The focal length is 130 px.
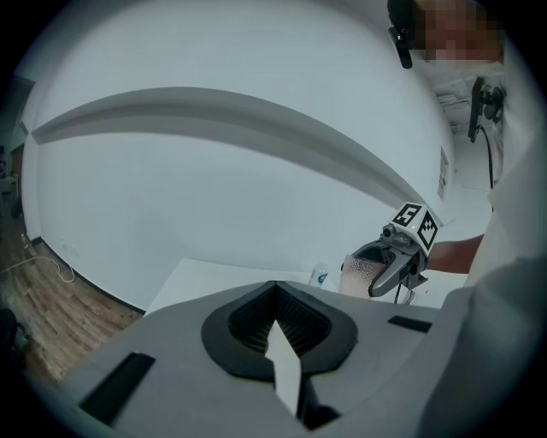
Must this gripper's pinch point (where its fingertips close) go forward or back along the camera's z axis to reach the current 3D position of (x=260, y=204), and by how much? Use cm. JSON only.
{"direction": "forward", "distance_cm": 53.5}

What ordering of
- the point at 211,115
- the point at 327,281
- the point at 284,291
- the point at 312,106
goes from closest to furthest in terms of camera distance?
1. the point at 284,291
2. the point at 312,106
3. the point at 211,115
4. the point at 327,281

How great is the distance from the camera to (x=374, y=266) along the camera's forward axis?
0.171m

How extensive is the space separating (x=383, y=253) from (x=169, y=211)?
85.1 centimetres

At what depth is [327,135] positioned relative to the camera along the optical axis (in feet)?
1.742

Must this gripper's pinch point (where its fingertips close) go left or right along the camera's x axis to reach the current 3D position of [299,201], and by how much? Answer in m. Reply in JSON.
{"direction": "right", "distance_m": 0.125}

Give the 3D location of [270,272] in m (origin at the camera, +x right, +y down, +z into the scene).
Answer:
(-0.023, 0.286, 0.667)

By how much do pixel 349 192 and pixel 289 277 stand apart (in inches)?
24.65

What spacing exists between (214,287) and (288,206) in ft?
1.671

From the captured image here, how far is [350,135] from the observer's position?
0.490 metres

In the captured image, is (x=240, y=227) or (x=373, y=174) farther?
(x=373, y=174)

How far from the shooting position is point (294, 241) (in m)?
0.724

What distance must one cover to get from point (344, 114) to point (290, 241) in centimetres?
71.1

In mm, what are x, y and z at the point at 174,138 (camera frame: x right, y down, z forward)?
(-506, -413, 493)

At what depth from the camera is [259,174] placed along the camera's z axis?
613mm

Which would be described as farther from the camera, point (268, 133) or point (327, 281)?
point (327, 281)

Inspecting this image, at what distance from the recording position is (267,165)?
610 millimetres

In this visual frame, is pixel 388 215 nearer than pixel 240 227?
No

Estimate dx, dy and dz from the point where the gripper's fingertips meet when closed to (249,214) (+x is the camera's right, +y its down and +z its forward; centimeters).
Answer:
(-13.3, -8.0, 53.4)

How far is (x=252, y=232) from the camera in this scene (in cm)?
66.6

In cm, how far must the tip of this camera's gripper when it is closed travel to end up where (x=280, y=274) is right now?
61.5

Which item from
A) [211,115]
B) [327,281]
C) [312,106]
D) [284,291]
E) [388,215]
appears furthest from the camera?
[388,215]

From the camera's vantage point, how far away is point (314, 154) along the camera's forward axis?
25.19 inches

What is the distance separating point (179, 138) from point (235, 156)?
1.033ft

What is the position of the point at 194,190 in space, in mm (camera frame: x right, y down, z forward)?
(-395, -144, 569)

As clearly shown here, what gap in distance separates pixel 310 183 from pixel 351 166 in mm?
312

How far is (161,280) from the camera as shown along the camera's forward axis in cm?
62.1
